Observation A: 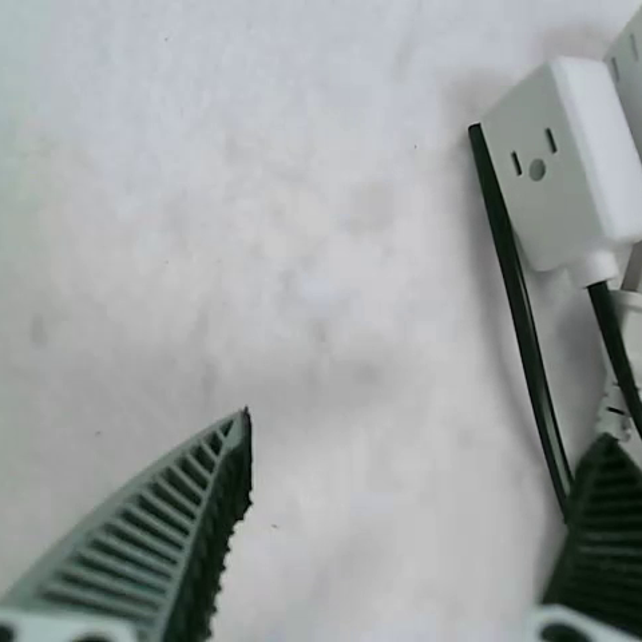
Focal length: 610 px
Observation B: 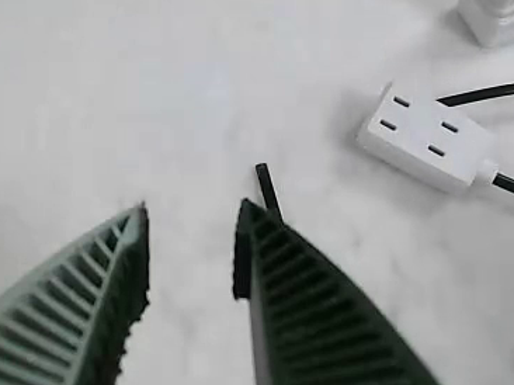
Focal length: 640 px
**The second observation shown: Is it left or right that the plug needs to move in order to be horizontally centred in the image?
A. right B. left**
B.

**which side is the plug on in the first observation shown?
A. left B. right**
B.

